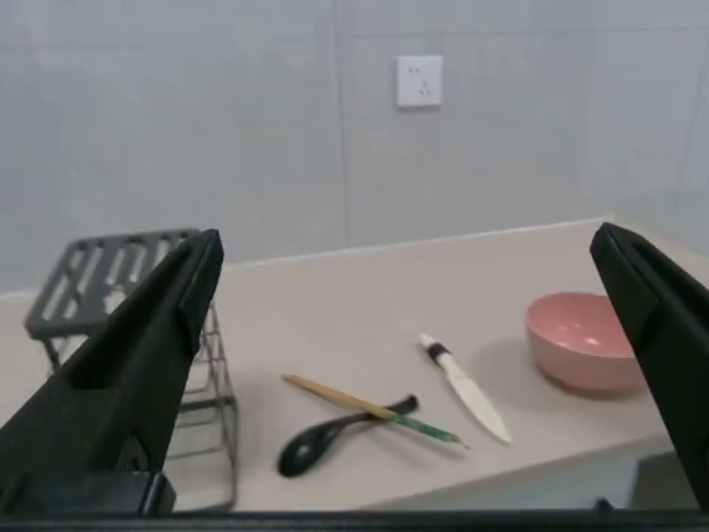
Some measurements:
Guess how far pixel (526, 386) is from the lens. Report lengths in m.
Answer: Pixel (526, 386) sits about 0.551 m away.
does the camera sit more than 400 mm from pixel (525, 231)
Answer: yes
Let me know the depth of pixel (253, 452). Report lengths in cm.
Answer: 47.9 cm.
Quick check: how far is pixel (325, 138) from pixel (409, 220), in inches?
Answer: Roughly 9.3 in in a straight line.
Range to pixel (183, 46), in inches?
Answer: About 30.7 in.
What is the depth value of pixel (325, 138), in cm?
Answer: 88.0 cm, roughly.
